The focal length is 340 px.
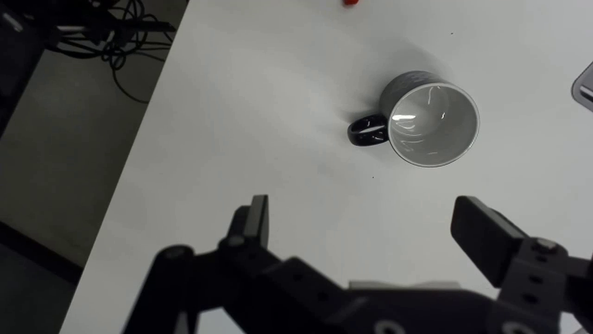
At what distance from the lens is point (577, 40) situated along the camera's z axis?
1.196 ft

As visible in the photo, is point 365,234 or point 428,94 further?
point 365,234

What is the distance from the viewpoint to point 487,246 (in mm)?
135

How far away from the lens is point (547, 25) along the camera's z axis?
14.27 inches

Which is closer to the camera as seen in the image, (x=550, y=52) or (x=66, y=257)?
(x=550, y=52)

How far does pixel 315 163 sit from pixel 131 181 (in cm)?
28.6

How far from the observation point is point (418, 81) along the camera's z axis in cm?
33.9

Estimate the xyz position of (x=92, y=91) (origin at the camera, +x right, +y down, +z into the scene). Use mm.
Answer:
(-807, -302, 1340)

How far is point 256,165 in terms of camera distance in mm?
479

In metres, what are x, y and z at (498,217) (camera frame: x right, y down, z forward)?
(0.080, 0.019, 0.135)

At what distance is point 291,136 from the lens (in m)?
0.455

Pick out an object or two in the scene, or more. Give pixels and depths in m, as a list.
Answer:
- cup (433,125): 0.417 m

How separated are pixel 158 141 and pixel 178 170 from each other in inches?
1.97

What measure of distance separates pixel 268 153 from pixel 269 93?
8.3 centimetres

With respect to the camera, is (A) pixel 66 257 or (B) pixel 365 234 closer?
(B) pixel 365 234

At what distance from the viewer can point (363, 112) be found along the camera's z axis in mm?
429

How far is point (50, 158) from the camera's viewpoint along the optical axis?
58.39 inches
